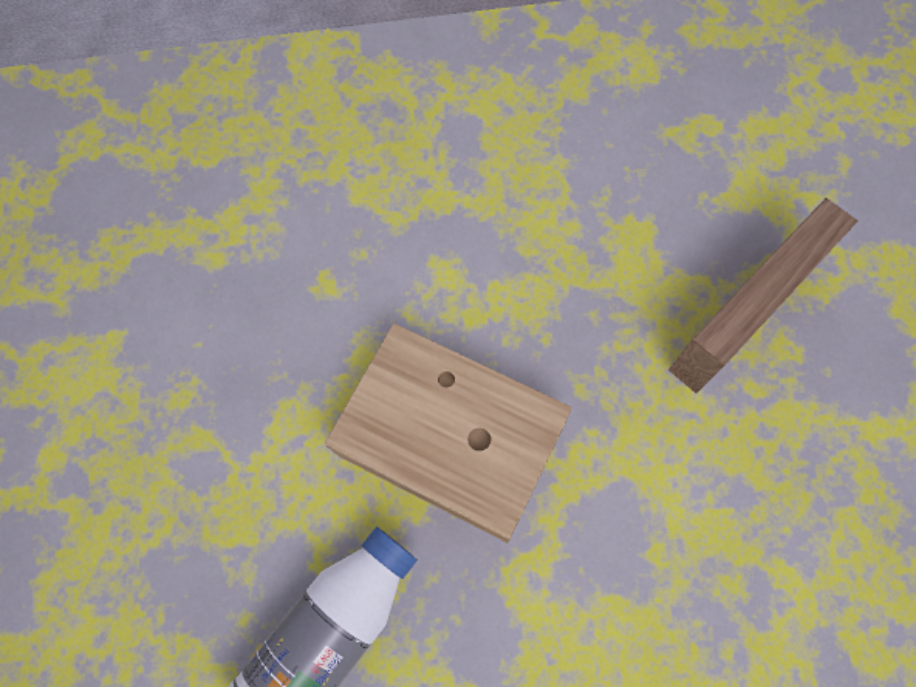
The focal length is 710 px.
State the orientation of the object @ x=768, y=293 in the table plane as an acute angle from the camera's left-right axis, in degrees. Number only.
45
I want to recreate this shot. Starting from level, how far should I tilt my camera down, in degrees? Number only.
70
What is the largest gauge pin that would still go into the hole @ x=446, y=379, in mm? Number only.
10
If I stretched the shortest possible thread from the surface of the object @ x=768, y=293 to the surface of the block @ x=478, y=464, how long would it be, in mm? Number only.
73
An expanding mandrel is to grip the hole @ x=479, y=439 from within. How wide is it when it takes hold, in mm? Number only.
13
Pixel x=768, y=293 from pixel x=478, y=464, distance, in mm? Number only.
188
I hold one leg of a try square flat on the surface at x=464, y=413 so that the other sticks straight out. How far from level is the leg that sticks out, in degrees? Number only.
90
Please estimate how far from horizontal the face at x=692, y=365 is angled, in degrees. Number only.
90
